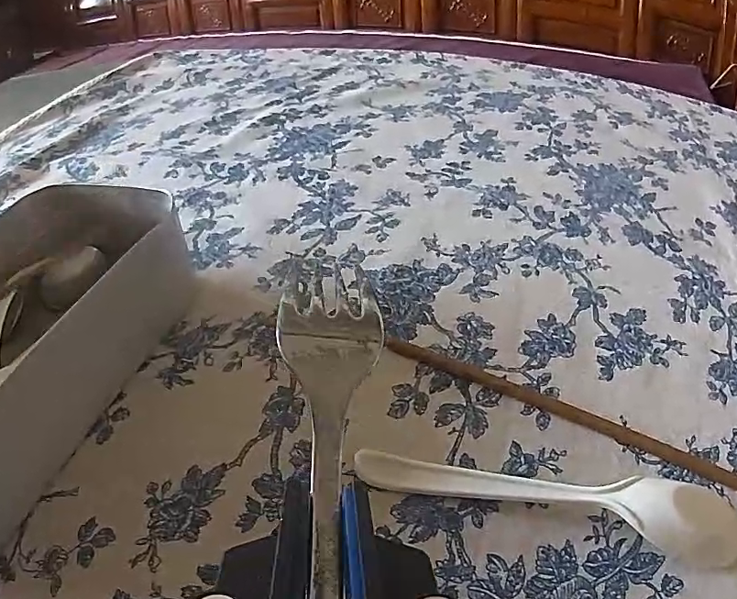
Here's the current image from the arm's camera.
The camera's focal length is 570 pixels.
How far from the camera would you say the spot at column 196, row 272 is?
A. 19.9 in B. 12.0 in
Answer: B
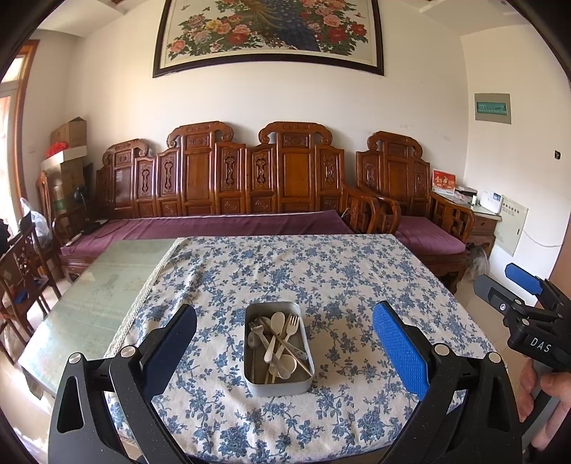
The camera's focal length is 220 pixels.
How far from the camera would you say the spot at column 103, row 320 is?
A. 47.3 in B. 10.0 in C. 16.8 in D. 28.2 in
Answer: C
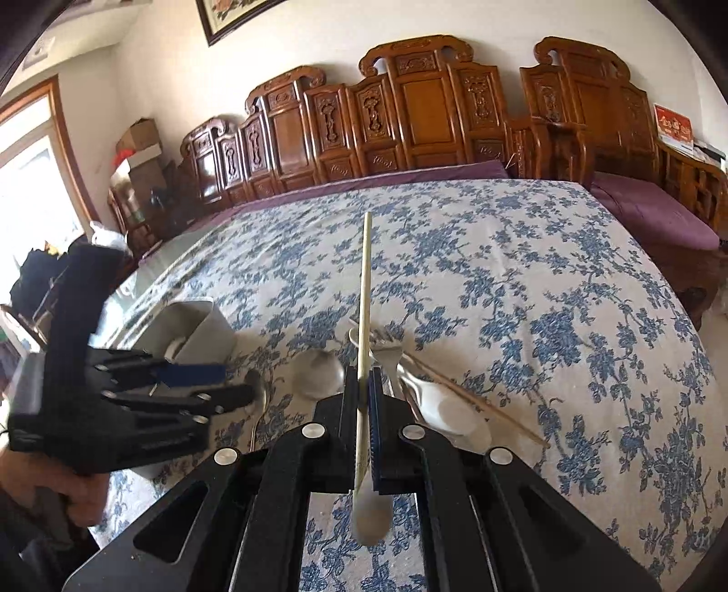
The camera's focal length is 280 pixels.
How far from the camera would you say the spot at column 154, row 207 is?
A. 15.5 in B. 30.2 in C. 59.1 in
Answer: C
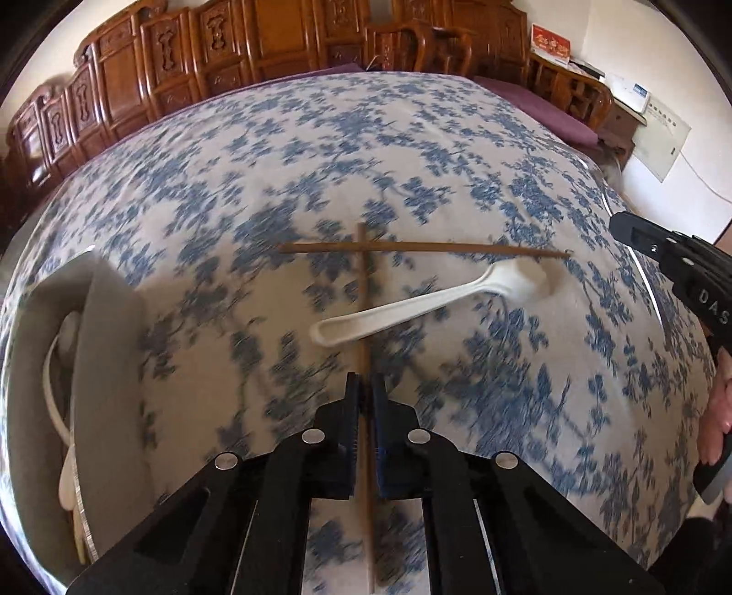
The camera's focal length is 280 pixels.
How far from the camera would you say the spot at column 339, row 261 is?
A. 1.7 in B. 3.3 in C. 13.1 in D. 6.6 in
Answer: D
